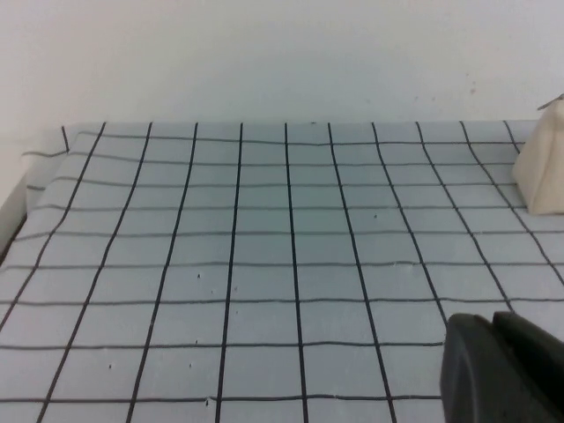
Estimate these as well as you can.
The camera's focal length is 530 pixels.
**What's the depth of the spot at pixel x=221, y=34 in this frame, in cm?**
Close to 53.6 centimeters.

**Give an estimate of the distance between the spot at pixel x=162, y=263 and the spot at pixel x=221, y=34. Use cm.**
I get 25.7 centimeters.

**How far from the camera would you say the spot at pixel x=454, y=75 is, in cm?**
The camera is 57.0 centimeters from the spot at pixel x=454, y=75.

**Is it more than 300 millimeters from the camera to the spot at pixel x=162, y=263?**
yes

